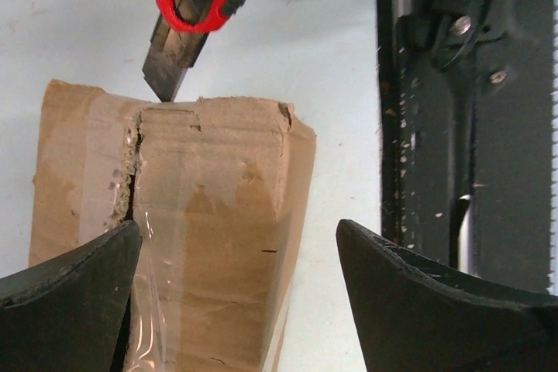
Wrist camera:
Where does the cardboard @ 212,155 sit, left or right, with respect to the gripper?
Measured against the claw, the cardboard @ 212,155 lies left.
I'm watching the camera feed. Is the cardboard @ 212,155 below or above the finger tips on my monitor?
The cardboard @ 212,155 appears above the finger tips in the camera image.
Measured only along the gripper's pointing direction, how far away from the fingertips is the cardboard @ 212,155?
The approach-axis offset between the TCP and the cardboard @ 212,155 is 18 millimetres.
